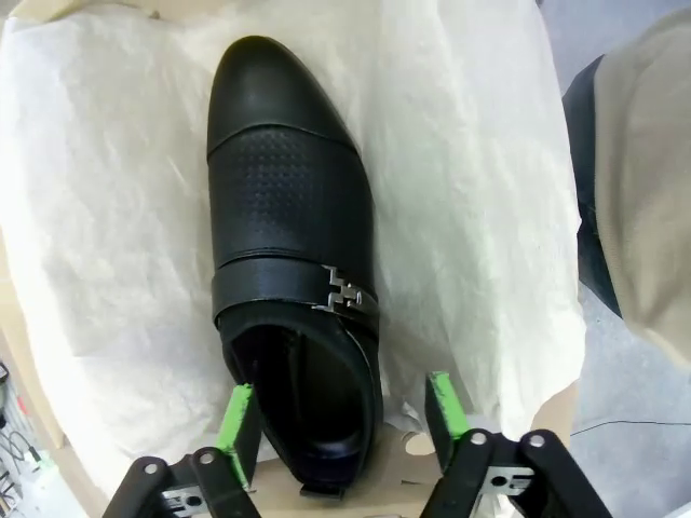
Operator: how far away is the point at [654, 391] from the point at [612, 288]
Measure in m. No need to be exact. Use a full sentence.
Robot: A straight line from the point at [612, 288] to the point at [654, 391] would be 1.34 m long.
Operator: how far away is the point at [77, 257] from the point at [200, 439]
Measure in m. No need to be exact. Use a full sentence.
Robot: A straight line from the point at [200, 439] to the point at [77, 257] would be 0.13 m long.
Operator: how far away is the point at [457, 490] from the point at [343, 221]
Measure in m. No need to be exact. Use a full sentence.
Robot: A straight line from the point at [343, 221] to the point at [457, 490] would be 0.14 m long.
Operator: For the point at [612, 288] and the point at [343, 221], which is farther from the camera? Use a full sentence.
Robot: Looking at the point at [612, 288] and the point at [343, 221], the one further back is the point at [612, 288].
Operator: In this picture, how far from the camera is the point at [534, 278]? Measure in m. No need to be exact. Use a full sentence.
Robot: The range from the camera to the point at [534, 278] is 0.25 m.
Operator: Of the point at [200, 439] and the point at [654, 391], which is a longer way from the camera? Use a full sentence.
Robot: Of the point at [200, 439] and the point at [654, 391], the camera is farther from the point at [654, 391].
